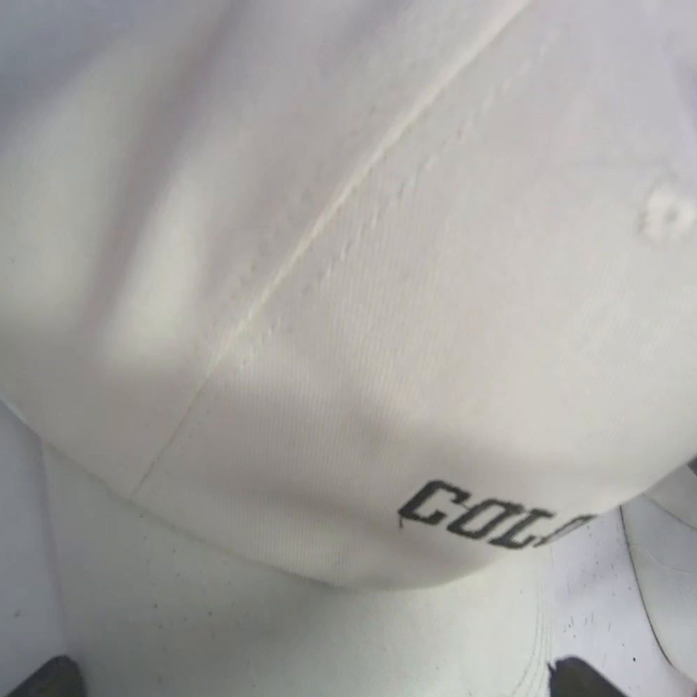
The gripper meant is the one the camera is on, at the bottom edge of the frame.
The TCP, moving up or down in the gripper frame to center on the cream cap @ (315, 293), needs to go 7 centimetres up.
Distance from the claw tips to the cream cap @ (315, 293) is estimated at 7 centimetres.
